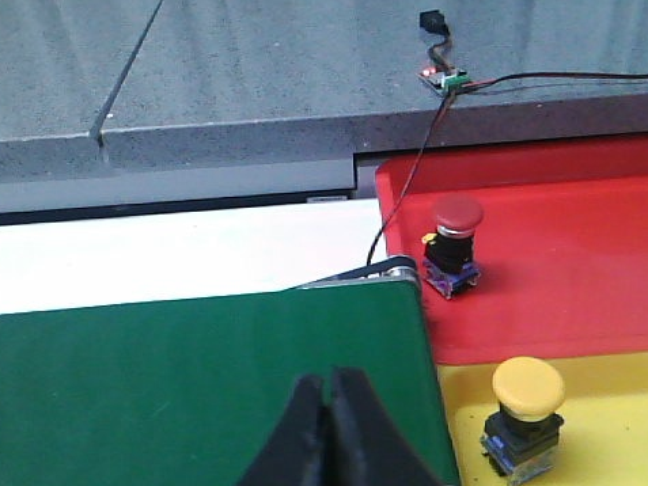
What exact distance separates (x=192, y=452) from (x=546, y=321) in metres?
0.275

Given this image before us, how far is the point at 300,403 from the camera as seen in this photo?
102mm

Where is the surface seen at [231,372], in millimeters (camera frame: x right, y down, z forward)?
(-54, 76, 391)

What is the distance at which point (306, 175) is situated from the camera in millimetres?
625

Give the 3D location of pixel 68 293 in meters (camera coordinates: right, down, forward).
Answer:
(-0.212, 0.042, 0.557)

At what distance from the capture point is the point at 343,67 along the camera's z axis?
2.110ft

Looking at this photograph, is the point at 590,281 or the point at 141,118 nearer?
the point at 590,281

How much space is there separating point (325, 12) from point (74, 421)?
54.2 cm

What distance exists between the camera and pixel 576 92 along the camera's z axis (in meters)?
0.562

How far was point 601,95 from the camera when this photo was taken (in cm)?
55.8

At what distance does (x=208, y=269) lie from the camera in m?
0.570

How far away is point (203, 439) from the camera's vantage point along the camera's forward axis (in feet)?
1.175

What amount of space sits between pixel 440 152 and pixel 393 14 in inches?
8.53

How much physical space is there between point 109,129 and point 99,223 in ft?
0.318

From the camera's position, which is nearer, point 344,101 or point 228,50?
point 344,101

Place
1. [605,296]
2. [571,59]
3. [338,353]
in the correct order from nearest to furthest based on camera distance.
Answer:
1. [338,353]
2. [605,296]
3. [571,59]

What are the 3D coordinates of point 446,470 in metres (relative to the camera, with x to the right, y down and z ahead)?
(0.061, 0.113, 0.330)

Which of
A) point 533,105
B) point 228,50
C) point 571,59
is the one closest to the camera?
point 533,105

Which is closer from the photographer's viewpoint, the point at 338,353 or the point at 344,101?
the point at 338,353

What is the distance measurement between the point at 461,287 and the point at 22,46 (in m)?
0.556

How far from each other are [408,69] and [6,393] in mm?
432

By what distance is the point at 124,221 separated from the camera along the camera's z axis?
629 mm

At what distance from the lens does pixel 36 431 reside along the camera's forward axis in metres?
0.372
